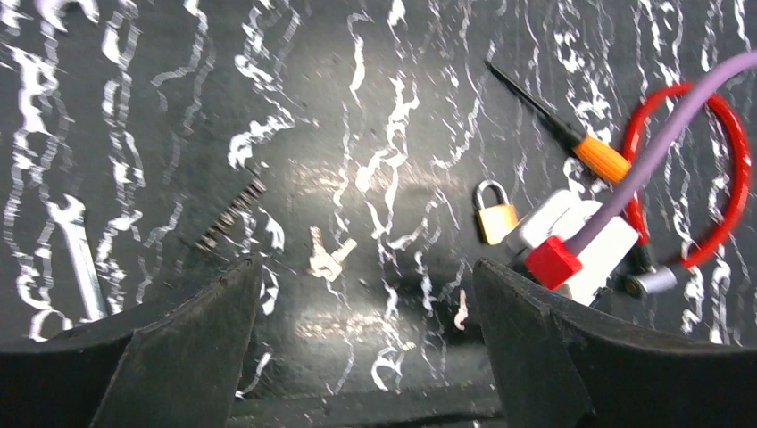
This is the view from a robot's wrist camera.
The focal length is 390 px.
Rotate the picture so its left edge becomes the top. Is the orange-handled screwdriver at (593,156) now above or below the silver wrench at (76,254)?
(1) below
(2) above
Answer: 1
Would pushing the orange-handled screwdriver at (593,156) toward the gripper mean moving it rightward in the camera's view?
(1) no
(2) yes
Answer: 1
